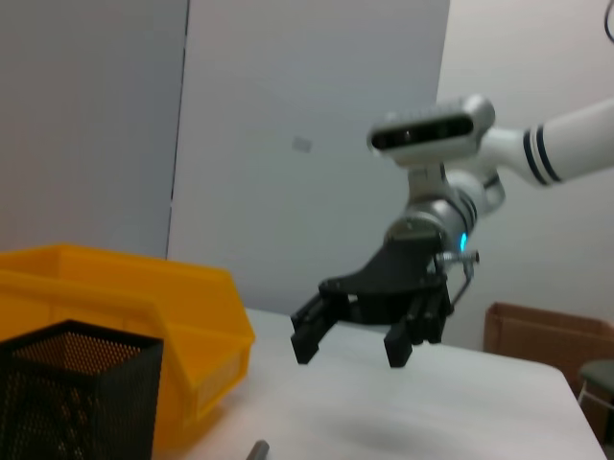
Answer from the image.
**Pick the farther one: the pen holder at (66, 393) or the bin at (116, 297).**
The farther one is the bin.

